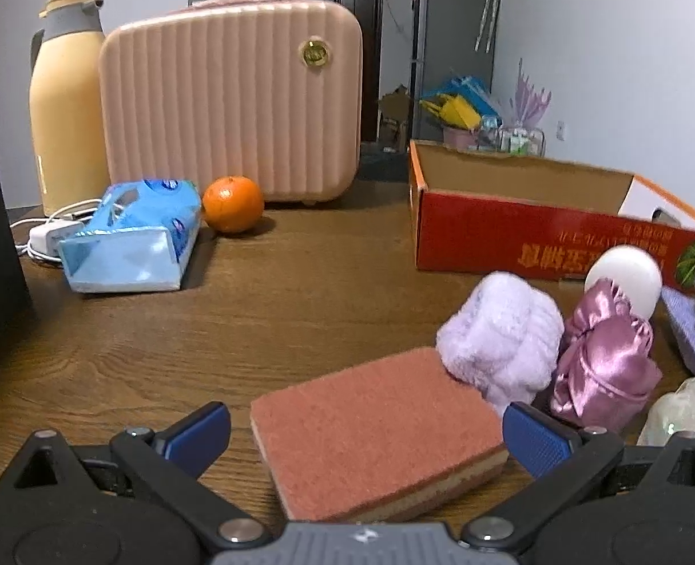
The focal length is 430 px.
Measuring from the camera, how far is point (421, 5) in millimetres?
2437

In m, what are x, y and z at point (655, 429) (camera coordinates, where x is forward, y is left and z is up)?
(0.169, -0.158, -0.074)

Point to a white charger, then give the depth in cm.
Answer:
[52,231], 34.9 cm

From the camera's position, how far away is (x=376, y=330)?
28.1cm

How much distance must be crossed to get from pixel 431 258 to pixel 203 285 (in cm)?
18.5

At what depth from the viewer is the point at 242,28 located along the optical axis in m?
0.376

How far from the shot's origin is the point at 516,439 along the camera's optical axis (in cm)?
12.2

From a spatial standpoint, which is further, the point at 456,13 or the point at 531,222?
the point at 456,13

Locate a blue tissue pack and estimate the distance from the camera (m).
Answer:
[132, 236], 0.292 m

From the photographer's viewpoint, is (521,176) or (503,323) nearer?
(503,323)

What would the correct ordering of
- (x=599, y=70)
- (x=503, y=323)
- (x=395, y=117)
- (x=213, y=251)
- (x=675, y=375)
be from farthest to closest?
(x=395, y=117) → (x=599, y=70) → (x=213, y=251) → (x=675, y=375) → (x=503, y=323)

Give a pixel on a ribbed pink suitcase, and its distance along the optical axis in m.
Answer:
[233,101], 0.415 m

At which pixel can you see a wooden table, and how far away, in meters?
(267, 313), 0.297 meters

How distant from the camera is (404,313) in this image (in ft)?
0.974

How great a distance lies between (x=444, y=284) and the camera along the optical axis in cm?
33.6

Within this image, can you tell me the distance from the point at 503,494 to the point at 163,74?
0.478 m

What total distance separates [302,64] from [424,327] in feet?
0.966

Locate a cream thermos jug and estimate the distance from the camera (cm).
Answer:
[67,107], 41.7 cm

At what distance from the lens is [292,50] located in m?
0.390

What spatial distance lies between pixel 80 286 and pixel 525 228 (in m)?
0.365

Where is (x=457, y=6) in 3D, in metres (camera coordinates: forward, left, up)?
(2.412, -0.720, 1.893)

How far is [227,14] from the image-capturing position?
368 mm
